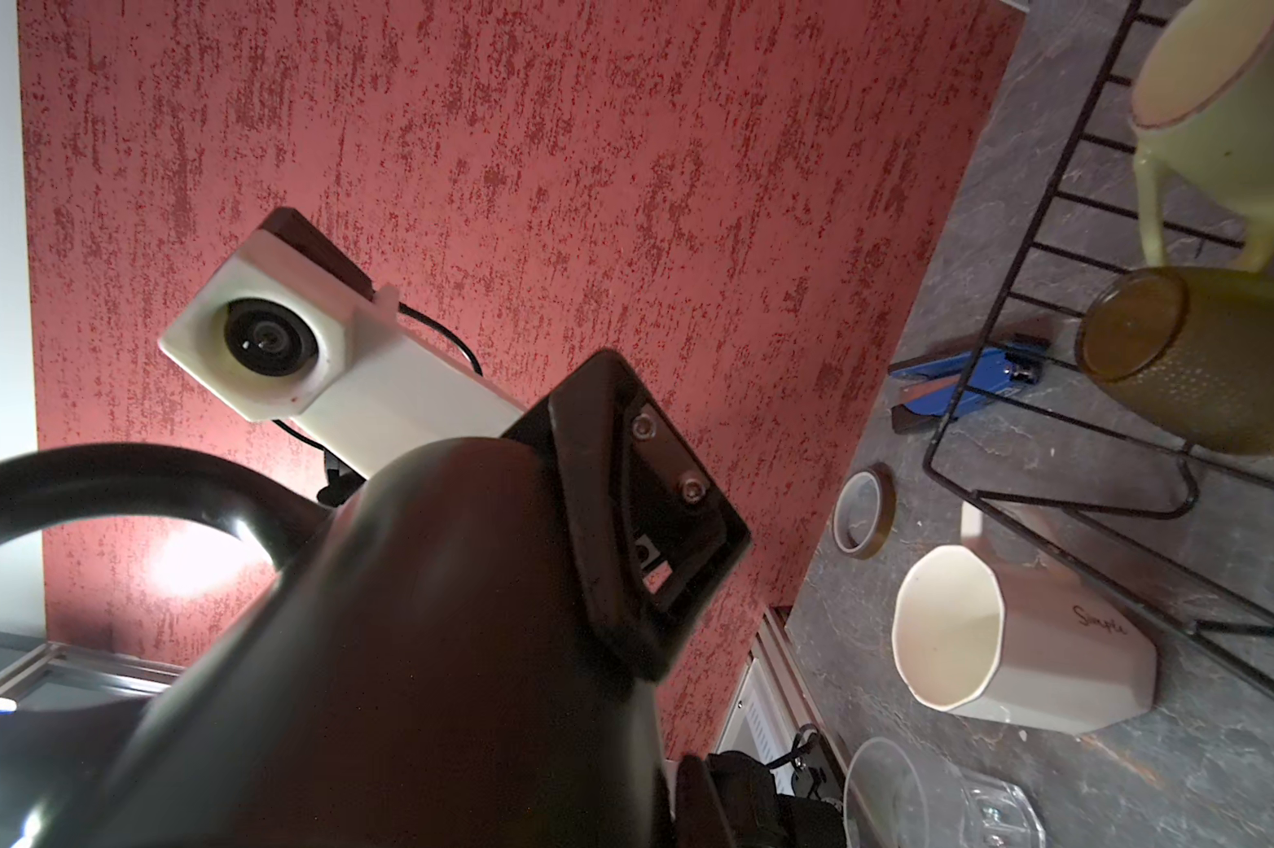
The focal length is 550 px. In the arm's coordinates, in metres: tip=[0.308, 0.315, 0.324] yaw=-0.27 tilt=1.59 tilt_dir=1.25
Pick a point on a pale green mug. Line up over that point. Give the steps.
Pale green mug: pixel (1265, 144)
Going straight down, the gripper lands at: (636, 788)
Error right in the image ~ 0.176 m
Error up in the image ~ 0.169 m
Image right, in the arm's axes = (cos(yaw), sin(yaw)) = (cos(-0.27), sin(-0.27)) = (0.964, -0.267)
Image up, in the arm's axes = (-sin(yaw), cos(yaw)) = (0.267, 0.964)
Move = error right * image right + error up * image up = 0.176 * (0.964, -0.267) + 0.169 * (0.267, 0.964) = (0.215, 0.116) m
Goal = tip + move = (0.308, 0.315) + (0.215, 0.116) = (0.523, 0.431) m
Length of the move = sqrt(0.215**2 + 0.116**2) = 0.244 m
Lined up to begin with (within 0.02 m)? 0.244 >= 0.02, so no
